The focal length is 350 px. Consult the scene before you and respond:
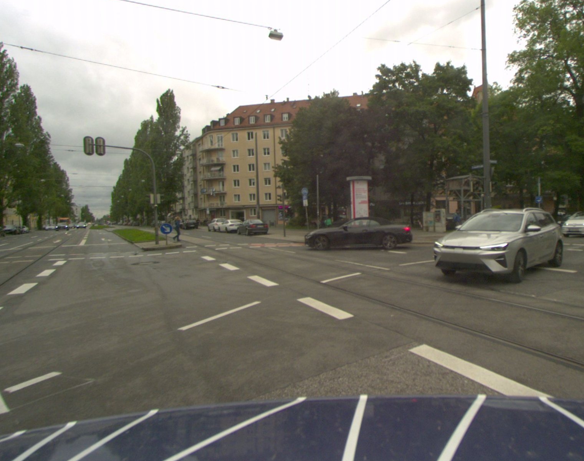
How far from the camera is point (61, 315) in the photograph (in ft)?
23.8

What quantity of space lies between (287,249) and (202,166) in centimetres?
6339

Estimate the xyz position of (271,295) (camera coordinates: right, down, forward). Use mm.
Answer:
(-325, 1327, 7413)

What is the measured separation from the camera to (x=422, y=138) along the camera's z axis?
1152 inches

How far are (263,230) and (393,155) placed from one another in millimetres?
15278

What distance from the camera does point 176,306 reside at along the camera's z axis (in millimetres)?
7359

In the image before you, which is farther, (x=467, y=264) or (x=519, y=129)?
(x=519, y=129)

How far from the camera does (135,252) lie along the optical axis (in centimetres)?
1998

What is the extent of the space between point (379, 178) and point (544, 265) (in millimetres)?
19385

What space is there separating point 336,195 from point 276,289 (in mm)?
25290

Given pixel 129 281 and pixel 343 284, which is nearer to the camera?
pixel 343 284

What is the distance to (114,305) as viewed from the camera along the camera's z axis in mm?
7801

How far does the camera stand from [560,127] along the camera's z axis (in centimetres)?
2721

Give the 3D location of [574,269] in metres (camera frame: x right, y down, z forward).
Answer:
(7.08, 1.02, 7.55)

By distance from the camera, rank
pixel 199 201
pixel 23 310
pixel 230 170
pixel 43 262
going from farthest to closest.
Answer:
pixel 199 201 → pixel 230 170 → pixel 43 262 → pixel 23 310

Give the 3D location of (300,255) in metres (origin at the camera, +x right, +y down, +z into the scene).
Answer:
(0.50, 0.98, 14.31)

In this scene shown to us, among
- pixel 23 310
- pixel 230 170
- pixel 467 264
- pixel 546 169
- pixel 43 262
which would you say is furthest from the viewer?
pixel 230 170

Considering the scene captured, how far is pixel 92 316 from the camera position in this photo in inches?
278

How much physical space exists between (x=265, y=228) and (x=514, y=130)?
970 inches

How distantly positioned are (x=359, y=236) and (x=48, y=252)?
670 inches

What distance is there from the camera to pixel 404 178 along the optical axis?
29578 millimetres

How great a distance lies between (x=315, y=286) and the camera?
7975 mm

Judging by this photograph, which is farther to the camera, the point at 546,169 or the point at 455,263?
the point at 546,169
